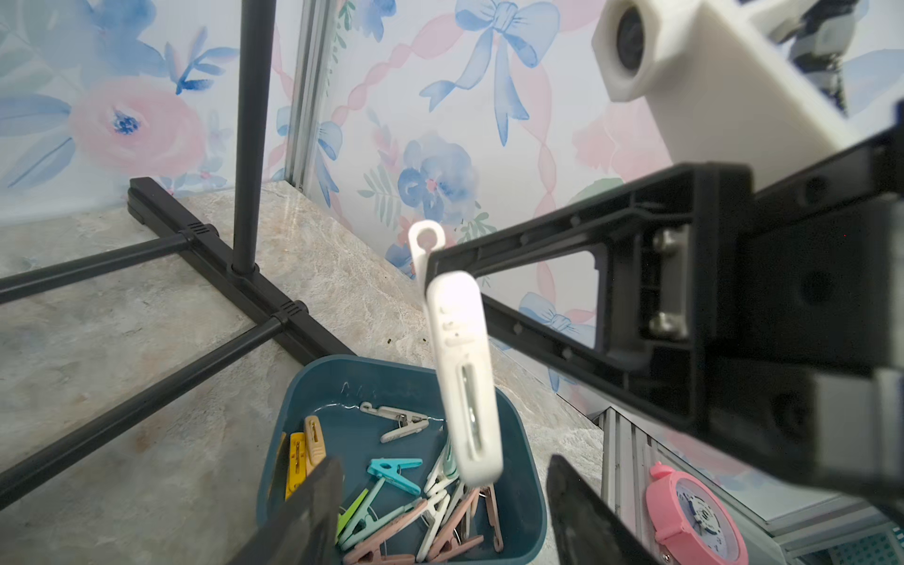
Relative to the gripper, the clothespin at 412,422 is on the left.
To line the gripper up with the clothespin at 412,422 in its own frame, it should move 3.8 centimetres left and 20.9 centimetres down.
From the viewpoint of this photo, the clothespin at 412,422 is 36.8 centimetres away.
